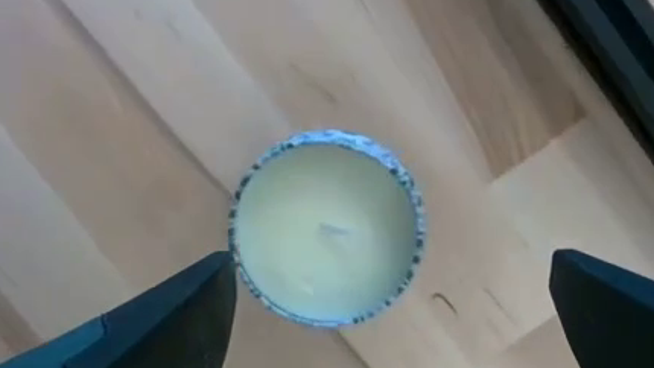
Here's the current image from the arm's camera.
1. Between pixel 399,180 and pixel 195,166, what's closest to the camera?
Pixel 399,180.
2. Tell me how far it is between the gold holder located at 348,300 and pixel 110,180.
No gold holder in this image.
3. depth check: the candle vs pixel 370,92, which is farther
Pixel 370,92.
